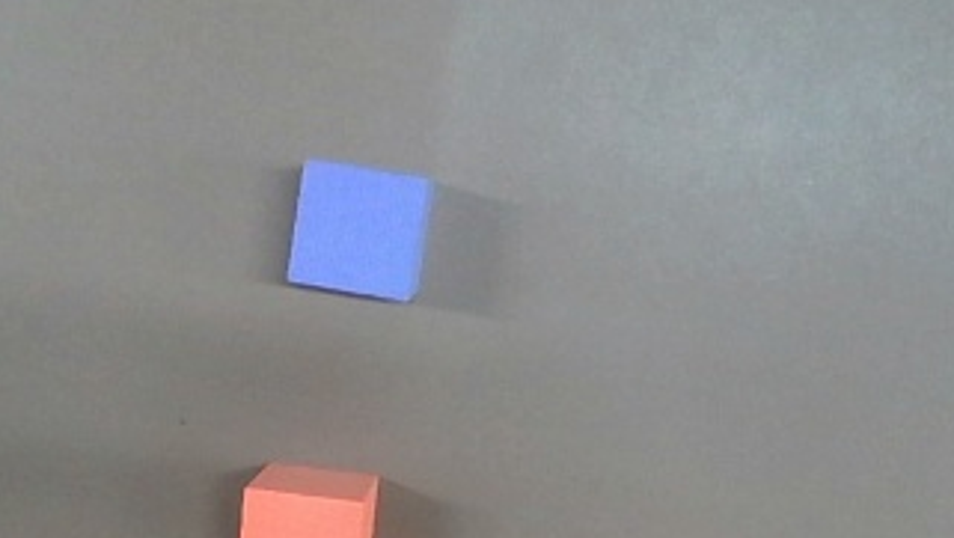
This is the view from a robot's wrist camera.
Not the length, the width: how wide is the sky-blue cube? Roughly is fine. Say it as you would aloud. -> sixty-four millimetres
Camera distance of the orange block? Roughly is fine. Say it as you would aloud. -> five hundred eighty-nine millimetres
